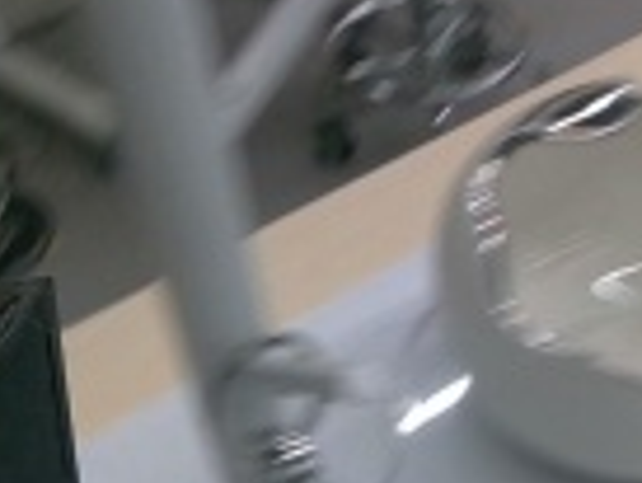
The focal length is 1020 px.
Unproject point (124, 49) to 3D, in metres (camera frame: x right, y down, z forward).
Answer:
(-0.031, -0.031, 0.173)

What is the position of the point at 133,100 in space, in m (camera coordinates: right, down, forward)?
(-0.031, -0.024, 0.180)

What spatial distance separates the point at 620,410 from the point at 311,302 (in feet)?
0.630

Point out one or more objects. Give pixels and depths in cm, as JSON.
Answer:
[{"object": "post", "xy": [166, 147], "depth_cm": 18.5}]

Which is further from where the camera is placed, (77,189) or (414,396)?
(77,189)

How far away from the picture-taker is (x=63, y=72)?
1.873 metres

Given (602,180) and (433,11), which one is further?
(433,11)

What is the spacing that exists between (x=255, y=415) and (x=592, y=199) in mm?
173

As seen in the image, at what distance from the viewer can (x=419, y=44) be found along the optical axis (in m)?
1.675

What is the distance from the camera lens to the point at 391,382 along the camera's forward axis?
0.382 metres

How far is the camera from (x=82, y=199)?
5.353 feet

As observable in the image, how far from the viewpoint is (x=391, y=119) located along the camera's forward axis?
5.473 feet

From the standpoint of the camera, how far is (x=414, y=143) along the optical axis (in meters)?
1.619

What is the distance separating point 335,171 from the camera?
5.291 ft

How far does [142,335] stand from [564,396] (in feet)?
0.736

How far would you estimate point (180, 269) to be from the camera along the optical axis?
0.667 feet

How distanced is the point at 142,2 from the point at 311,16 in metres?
0.039

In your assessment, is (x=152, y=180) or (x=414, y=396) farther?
(x=414, y=396)
